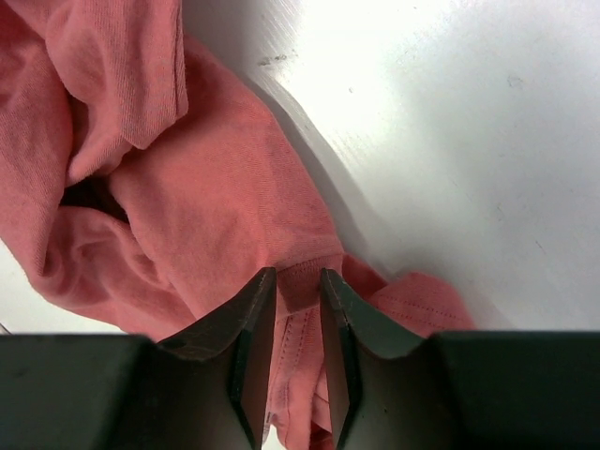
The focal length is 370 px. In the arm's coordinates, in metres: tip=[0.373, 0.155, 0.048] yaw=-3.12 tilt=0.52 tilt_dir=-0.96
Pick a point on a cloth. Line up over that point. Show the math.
Cloth: at (155, 185)
Going straight down, the gripper lands at: (297, 274)
Error right in the image ≈ -0.073 m
Error up in the image ≈ 0.027 m
Image right, in the arm's axes = (cos(yaw), sin(yaw)) = (cos(-3.12), sin(-3.12)) = (-1.000, -0.022)
Image up, in the arm's axes = (-sin(yaw), cos(yaw)) = (0.022, -1.000)
Move = error right × image right + error up × image up = -0.073 × (-1.000, -0.022) + 0.027 × (0.022, -1.000) = (0.074, -0.025) m
Goal = tip + move = (0.373, 0.155) + (0.074, -0.025) = (0.447, 0.130) m
Distance to move = √(0.074² + (-0.025)²) = 0.078 m
Already lined up (within 0.02 m)? 0.078 ≥ 0.02, so no
